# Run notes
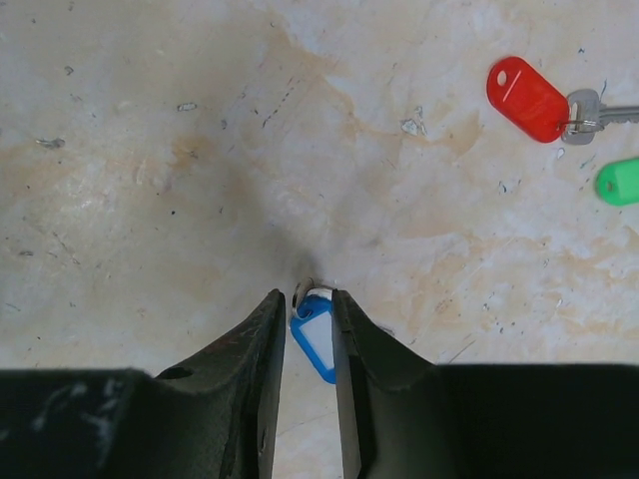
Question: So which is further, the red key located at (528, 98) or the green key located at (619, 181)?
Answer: The green key lies farther out.

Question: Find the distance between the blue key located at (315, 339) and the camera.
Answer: Roughly 16.9cm.

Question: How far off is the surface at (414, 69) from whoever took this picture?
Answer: It's 15.2cm away.

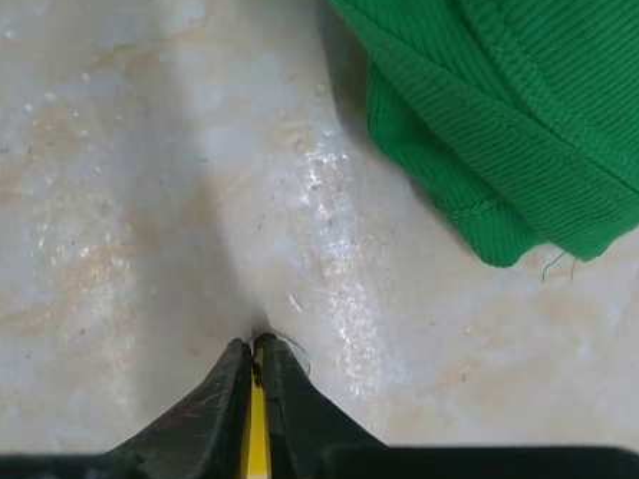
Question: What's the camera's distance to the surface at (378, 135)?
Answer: The depth is 13.8cm.

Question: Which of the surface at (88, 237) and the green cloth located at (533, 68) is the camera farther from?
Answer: The surface at (88, 237) is further.

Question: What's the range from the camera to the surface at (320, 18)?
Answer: I'd estimate 14.4cm.

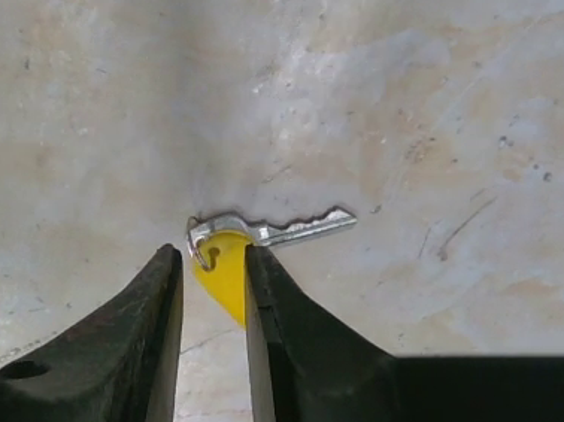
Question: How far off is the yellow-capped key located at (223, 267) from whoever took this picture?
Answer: Depth: 18.8cm.

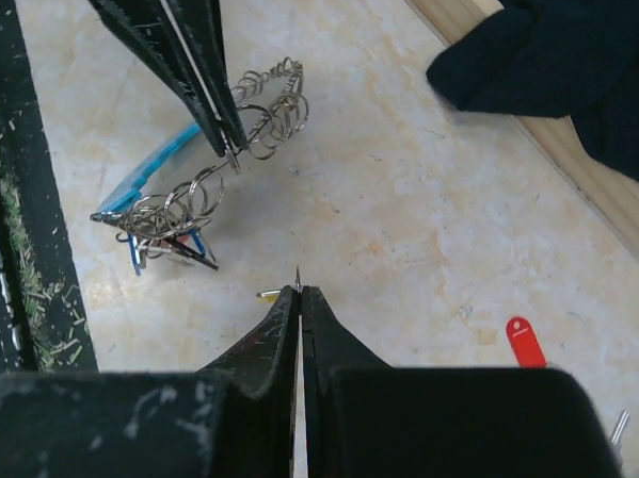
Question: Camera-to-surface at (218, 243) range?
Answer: 29.8cm.

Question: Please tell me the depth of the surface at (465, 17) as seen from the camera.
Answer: About 31.9cm from the camera.

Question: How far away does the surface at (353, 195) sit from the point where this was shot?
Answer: It's about 32.2cm away.

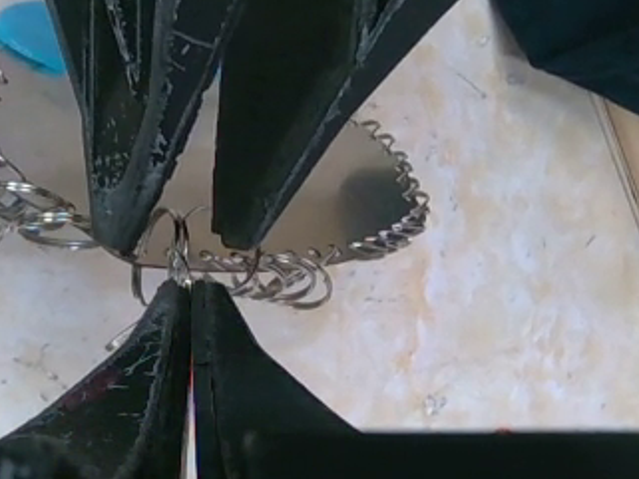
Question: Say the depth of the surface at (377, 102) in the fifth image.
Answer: It's about 33.8cm away.

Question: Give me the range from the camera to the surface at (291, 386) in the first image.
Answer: 17.6cm, roughly.

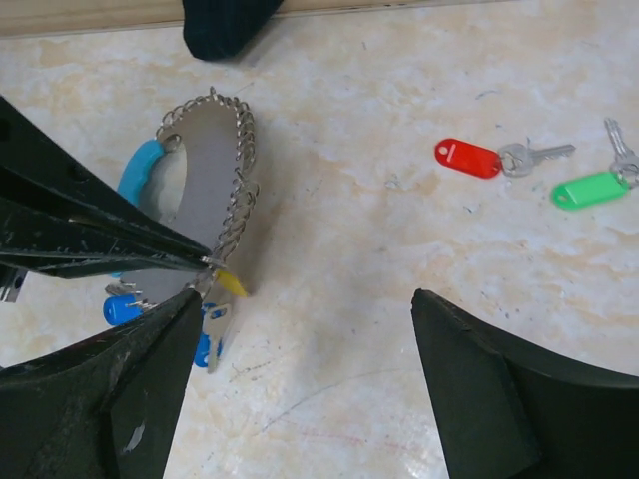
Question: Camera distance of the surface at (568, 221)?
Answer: Somewhere near 27.1cm.

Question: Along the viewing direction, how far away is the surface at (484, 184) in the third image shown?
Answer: Its depth is about 18.8cm.

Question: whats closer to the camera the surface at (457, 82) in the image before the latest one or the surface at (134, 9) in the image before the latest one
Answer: The surface at (134, 9) in the image before the latest one is in front.

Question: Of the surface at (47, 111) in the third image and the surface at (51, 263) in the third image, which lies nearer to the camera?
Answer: Closer: the surface at (47, 111) in the third image

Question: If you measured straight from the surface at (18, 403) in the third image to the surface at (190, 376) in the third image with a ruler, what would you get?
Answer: That's roughly 17.9cm.

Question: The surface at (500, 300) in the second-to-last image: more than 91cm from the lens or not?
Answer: no

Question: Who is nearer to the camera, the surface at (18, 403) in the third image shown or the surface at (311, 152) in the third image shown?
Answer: The surface at (18, 403) in the third image shown sits closer.

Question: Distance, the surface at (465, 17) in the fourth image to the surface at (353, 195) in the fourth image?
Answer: Just about 16.2cm.

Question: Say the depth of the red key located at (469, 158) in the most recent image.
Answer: About 28.5cm.

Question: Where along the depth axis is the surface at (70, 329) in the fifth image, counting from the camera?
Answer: Somewhere near 27.8cm.

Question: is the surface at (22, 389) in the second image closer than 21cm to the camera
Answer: yes

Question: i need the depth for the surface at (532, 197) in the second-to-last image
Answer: 38.4cm or so.

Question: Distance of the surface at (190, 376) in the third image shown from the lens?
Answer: Maybe 21.1cm.

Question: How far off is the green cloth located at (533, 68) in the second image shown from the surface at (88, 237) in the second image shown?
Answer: They're about 10.8cm apart.

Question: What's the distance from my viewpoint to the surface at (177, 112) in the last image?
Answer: Approximately 31.9cm.

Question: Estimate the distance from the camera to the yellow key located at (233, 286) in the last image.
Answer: Its depth is about 27.3cm.

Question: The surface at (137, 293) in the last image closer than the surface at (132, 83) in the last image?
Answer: yes

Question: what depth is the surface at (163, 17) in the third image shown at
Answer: 14.9cm.

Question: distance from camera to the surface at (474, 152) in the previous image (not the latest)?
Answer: Looks like 36.6cm.

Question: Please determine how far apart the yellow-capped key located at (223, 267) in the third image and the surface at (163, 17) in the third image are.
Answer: Around 8.0cm.

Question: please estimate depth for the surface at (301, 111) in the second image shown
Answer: Somewhere near 14.7cm.

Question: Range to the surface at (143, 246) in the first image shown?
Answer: Depth: 13.9cm.

